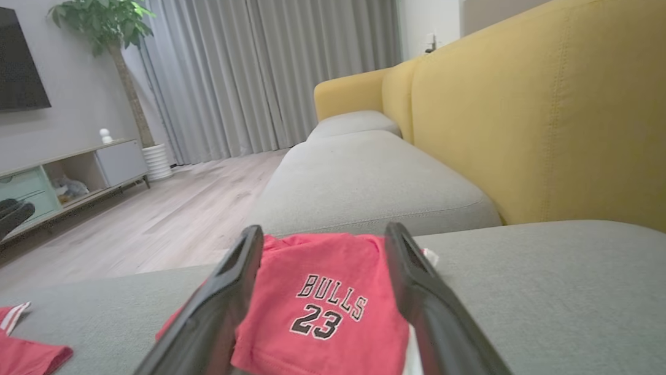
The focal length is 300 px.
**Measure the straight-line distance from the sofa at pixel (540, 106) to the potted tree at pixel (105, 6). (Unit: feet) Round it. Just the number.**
11

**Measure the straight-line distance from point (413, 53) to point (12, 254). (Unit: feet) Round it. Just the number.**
11

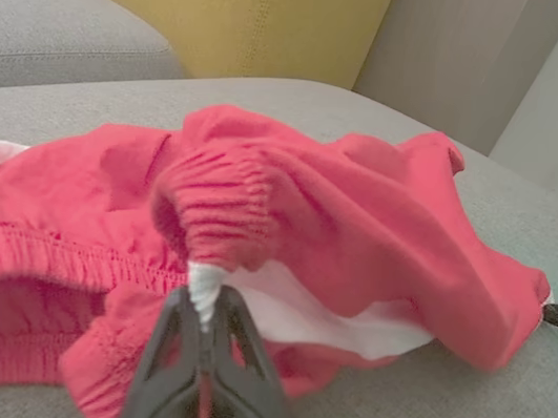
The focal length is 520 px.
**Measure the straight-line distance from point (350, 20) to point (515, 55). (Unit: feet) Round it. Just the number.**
1

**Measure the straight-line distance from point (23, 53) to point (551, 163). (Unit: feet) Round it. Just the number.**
3

